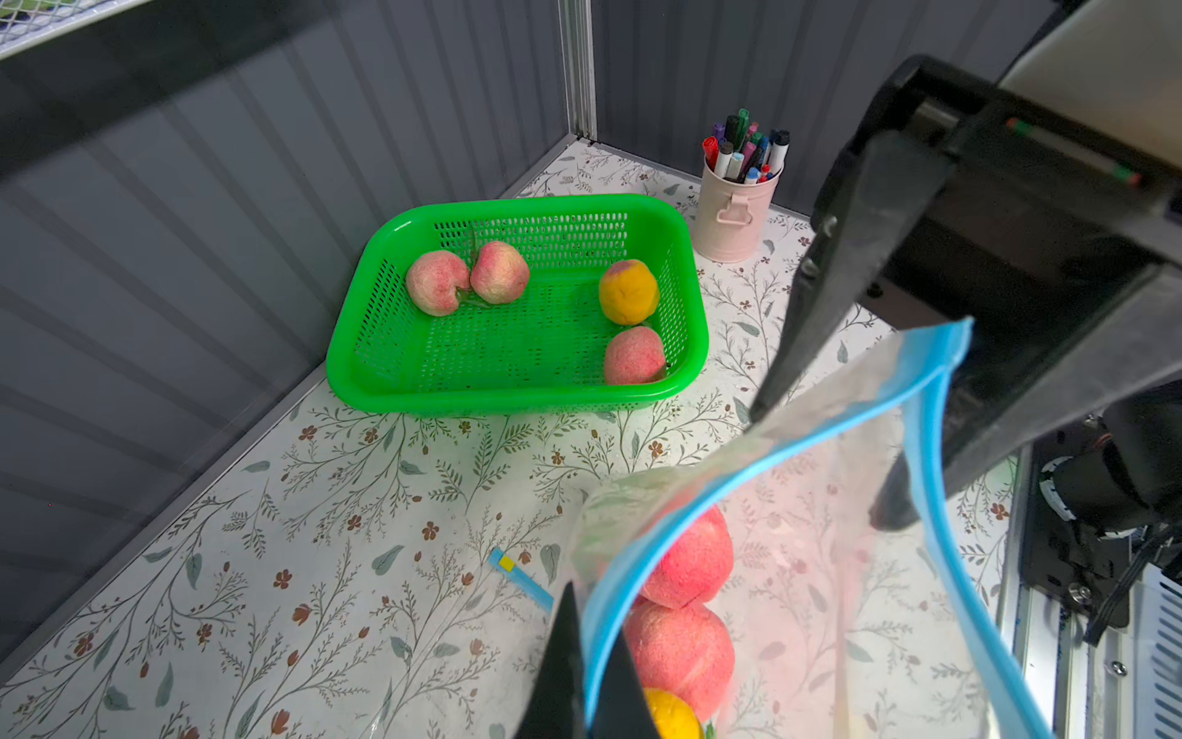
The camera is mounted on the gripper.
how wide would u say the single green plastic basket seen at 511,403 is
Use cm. Around 37 cm.
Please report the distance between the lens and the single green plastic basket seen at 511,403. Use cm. Around 37 cm.
